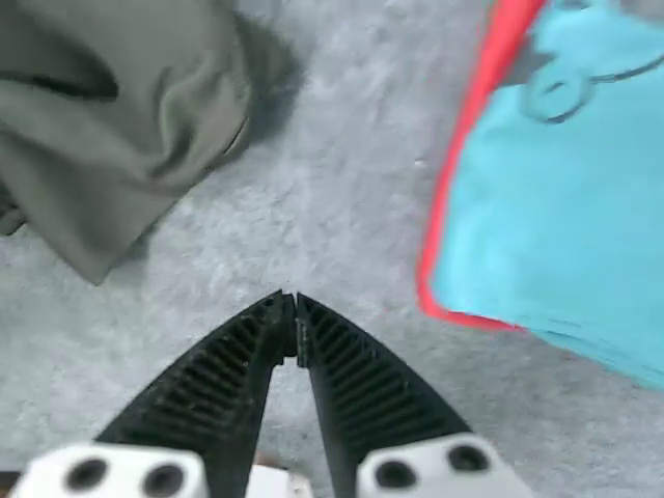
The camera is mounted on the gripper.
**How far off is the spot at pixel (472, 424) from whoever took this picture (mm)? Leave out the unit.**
278

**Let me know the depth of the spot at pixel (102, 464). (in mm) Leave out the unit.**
74

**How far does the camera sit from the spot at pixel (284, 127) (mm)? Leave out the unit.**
218

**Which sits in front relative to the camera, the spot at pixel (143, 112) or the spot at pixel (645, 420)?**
spot at pixel (143, 112)

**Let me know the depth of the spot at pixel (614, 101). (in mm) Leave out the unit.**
181

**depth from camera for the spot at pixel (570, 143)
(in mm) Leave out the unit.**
188

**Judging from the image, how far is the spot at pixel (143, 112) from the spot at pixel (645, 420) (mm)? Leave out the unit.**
324

